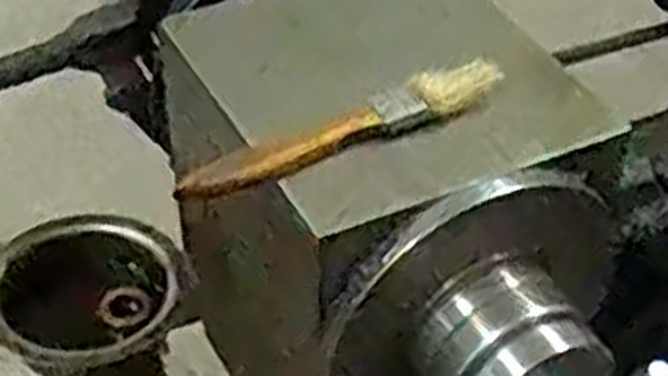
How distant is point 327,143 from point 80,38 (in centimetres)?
25.9

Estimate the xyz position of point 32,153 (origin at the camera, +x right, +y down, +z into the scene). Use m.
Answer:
(-0.489, -0.055, 1.845)

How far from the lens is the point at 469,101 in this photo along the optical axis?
0.497 metres

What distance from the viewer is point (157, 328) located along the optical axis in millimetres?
735

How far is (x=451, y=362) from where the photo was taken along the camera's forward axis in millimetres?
468

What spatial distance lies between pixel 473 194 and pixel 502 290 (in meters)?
0.048

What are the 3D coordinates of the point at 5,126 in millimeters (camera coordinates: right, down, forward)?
(-529, -98, 1835)

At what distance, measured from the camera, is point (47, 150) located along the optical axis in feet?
6.042

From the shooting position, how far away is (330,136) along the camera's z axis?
0.476 meters

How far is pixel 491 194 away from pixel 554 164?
0.039 metres

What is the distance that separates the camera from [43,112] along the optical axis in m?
1.837

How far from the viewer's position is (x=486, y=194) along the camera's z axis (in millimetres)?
459

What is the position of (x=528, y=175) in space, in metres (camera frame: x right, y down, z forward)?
(0.082, -0.005, 0.475)

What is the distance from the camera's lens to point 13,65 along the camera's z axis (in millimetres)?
665

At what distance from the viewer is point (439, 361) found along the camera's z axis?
47.1 centimetres
